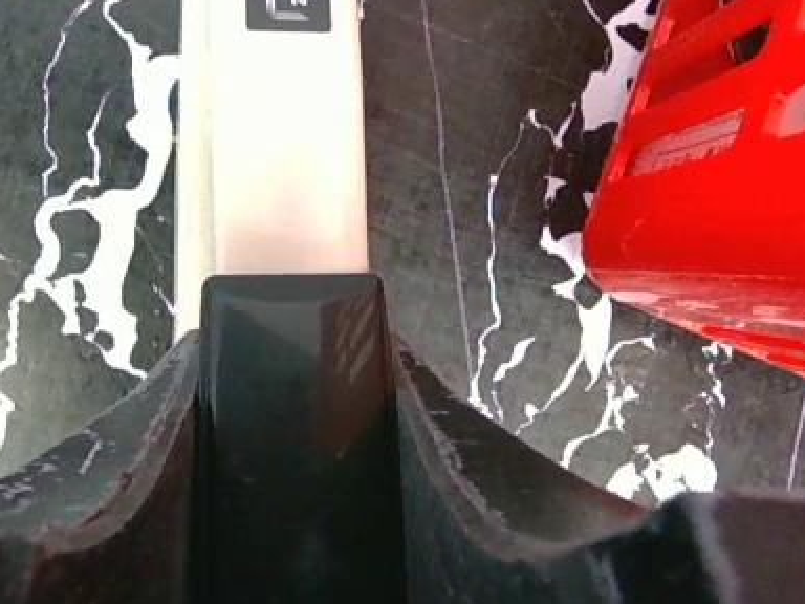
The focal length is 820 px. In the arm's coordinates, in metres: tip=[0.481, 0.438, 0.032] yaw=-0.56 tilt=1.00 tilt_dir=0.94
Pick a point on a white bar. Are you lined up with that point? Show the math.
White bar: pixel (269, 55)
Spot straight below the gripper: (298, 359)
Offset right in the image ≈ -0.007 m
Offset up in the image ≈ 0.045 m
Image right, in the arm's axes = (cos(yaw), sin(yaw)) = (cos(-0.56), sin(-0.56)) = (0.847, -0.531)
Image up, in the arm's axes = (-sin(yaw), cos(yaw)) = (0.531, 0.847)
Move = offset right × image right + offset up × image up = -0.007 × (0.847, -0.531) + 0.045 × (0.531, 0.847) = (0.018, 0.042) m
Goal = tip + move = (0.481, 0.438) + (0.018, 0.042) = (0.499, 0.480) m
Length of the move = √(0.018² + 0.042²) = 0.046 m
Lined up (within 0.02 m)? 0.046 ≥ 0.02, so no
